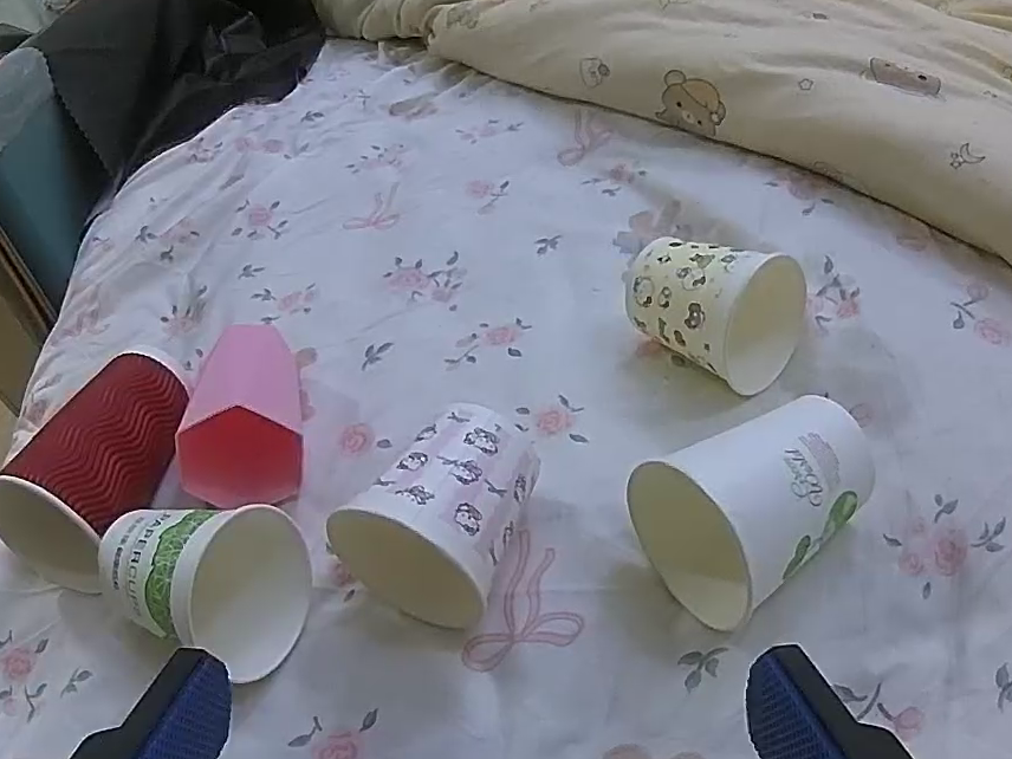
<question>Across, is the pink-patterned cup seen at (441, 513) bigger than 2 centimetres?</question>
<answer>yep</answer>
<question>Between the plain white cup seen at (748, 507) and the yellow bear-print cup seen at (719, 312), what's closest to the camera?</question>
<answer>The plain white cup, I think.</answer>
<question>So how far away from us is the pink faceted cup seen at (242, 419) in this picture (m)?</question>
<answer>It's 0.321 metres away.</answer>
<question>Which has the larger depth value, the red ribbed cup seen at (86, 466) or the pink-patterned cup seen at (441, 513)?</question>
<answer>That's the red ribbed cup.</answer>
